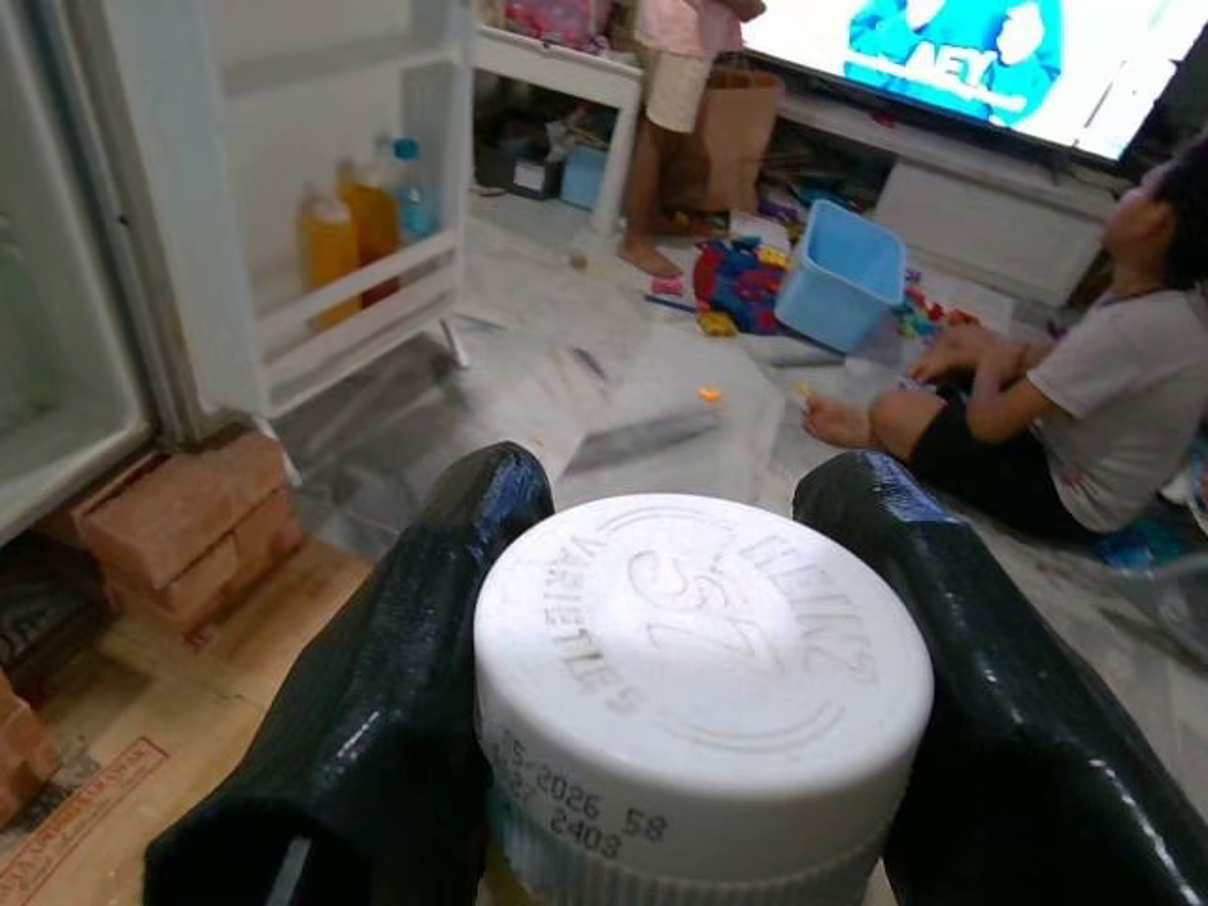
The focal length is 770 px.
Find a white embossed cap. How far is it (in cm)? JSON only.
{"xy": [703, 661], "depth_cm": 6.1}
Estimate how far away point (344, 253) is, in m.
0.881
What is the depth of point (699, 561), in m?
0.070
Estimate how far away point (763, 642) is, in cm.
6.3
